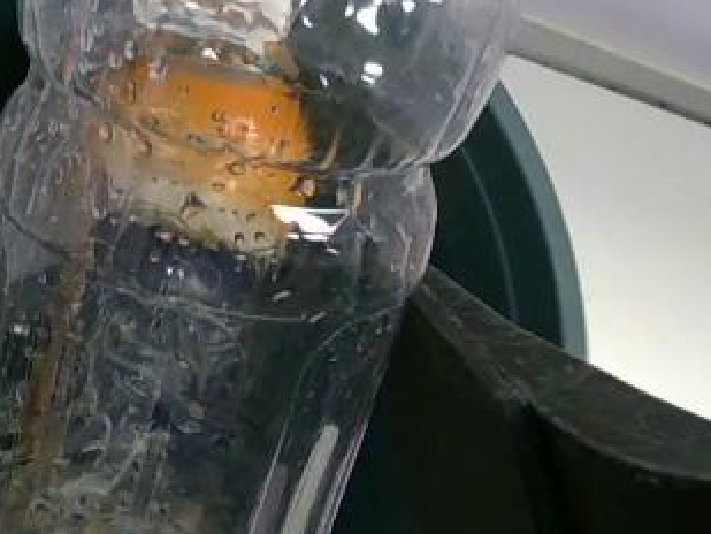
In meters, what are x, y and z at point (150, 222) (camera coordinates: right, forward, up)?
(-0.028, 0.120, 0.006)

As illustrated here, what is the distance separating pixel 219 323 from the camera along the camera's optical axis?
0.403 feet

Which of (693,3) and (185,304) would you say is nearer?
(185,304)

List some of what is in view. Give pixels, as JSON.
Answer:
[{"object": "ribbed clear bottle", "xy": [231, 298]}]

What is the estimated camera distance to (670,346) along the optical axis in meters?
0.631

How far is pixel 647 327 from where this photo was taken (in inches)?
24.54

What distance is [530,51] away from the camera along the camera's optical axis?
0.606m

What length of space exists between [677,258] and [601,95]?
121 millimetres

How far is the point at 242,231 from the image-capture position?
12.1cm

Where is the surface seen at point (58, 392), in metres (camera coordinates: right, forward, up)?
(-0.041, 0.124, -0.018)

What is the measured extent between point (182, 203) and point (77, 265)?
0.017m

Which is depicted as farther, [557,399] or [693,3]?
[693,3]

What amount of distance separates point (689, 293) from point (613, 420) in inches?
23.47

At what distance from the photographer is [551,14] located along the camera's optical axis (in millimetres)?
606

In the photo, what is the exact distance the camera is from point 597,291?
60.5 centimetres

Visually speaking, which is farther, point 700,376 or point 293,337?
point 700,376

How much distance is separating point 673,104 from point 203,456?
2.019 ft

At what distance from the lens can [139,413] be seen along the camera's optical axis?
0.125 meters
